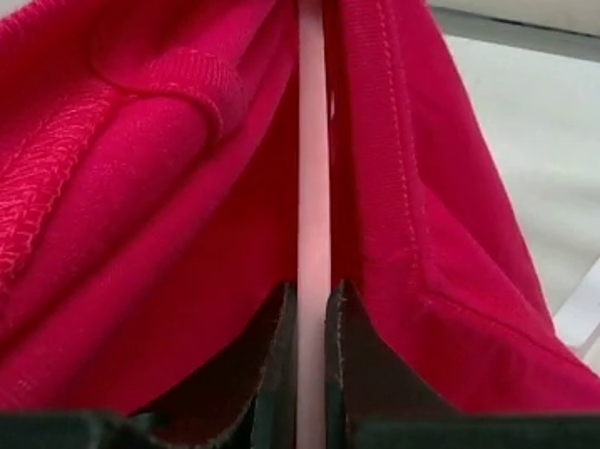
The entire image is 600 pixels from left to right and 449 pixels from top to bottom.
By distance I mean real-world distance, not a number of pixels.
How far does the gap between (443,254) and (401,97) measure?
0.119 ft

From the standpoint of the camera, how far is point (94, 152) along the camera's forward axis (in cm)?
12.0

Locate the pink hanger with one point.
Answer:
[303, 107]

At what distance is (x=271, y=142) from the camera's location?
0.153 meters

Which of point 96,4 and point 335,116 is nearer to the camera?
point 96,4

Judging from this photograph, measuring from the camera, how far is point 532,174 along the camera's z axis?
1.949 ft

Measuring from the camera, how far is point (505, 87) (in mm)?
687

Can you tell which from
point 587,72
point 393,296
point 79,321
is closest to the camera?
point 79,321

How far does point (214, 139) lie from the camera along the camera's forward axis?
0.137m

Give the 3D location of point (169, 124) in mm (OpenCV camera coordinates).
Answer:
(-25, -19, 128)

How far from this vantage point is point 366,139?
145 millimetres

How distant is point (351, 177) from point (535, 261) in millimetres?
427

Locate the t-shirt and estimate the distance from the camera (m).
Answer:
[104, 191], 0.117 m

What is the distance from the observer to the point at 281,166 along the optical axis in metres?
0.152

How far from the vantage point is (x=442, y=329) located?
0.458 ft

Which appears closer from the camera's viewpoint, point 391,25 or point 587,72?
point 391,25

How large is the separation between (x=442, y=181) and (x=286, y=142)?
0.129ft

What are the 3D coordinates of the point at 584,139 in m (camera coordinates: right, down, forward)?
(0.265, -0.079, 0.597)

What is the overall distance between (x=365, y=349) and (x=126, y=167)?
0.179ft
